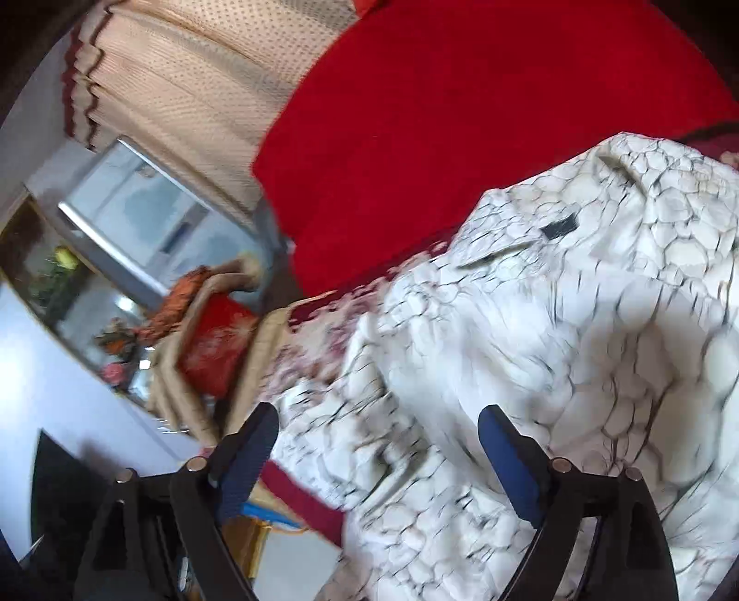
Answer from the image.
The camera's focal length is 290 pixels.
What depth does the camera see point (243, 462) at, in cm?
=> ~7.5 centimeters.
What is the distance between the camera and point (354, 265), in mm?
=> ~629 millimeters.
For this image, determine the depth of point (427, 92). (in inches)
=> ~14.1 inches.
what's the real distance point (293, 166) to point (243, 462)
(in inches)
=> ~30.3 inches.
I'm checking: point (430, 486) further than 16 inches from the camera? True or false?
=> False.
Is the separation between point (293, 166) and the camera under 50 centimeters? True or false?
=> False.
